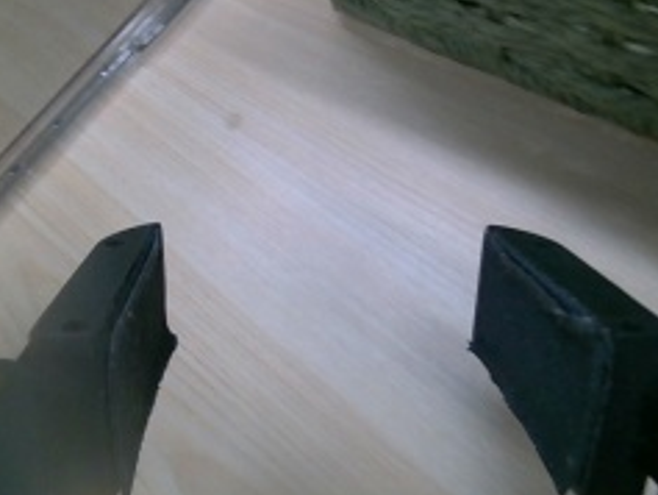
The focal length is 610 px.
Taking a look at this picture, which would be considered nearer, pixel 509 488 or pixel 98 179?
pixel 509 488

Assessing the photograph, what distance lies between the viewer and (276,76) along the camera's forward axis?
0.188 meters

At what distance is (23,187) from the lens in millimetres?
202

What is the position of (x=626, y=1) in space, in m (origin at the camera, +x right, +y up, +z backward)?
(0.056, 0.047, -0.119)

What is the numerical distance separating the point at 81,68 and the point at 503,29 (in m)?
0.151

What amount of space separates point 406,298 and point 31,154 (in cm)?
14.5

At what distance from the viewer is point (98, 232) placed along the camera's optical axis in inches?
7.21

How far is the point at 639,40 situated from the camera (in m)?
0.124

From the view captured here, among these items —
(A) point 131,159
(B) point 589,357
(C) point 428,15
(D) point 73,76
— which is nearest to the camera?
(B) point 589,357

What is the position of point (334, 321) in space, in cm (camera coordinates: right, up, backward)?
(0.1, -1.8, -14.8)

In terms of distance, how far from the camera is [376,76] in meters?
0.176

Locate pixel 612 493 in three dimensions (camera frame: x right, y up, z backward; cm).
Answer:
(3.2, -2.8, -7.4)

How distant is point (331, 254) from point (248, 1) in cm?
10.6

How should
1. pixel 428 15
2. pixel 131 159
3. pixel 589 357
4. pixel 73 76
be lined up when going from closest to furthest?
pixel 589 357 → pixel 428 15 → pixel 131 159 → pixel 73 76

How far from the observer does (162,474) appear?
145 millimetres

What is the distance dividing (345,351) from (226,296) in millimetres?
37

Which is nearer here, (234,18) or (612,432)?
(612,432)

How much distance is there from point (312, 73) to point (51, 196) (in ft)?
0.317

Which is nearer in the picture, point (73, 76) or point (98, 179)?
point (98, 179)

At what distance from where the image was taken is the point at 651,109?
0.137m

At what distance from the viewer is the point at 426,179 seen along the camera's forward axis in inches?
6.20

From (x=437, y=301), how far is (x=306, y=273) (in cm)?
3.4

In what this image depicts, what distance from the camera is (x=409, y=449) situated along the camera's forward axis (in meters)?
0.132
